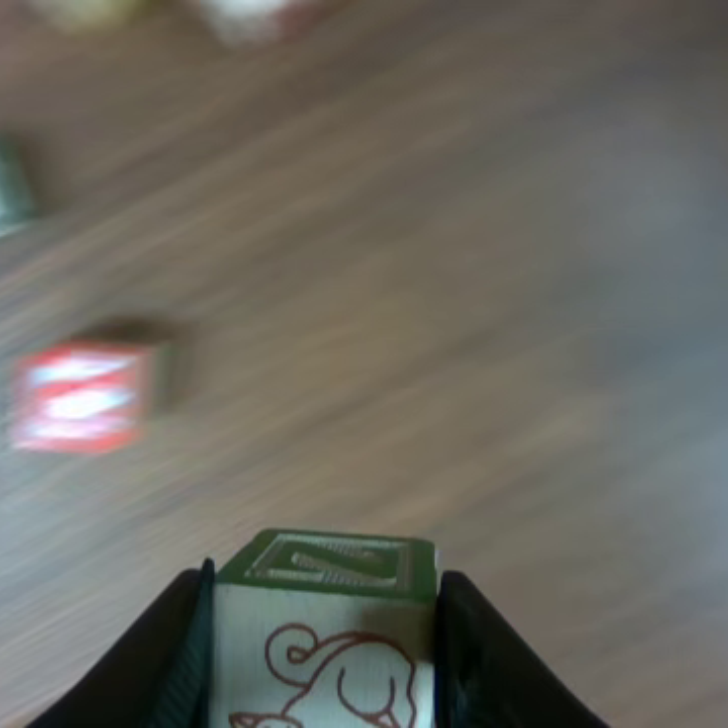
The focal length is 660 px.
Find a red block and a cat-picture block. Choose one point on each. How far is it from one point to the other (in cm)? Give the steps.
Red block: pixel (83, 387), depth: about 20.2 cm
Cat-picture block: pixel (322, 595), depth: about 8.5 cm
Difference across the image: about 7.7 cm
Depth difference = 20.2 - 8.5 = 11.7 cm
Straight-line distance = sqrt(difference across the image^2 + depth difference^2) = sqrt(7.7^2 + 11.7^2) = 14.0 cm
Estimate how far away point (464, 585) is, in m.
0.09
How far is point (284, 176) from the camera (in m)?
0.23
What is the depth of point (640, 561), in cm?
25.3
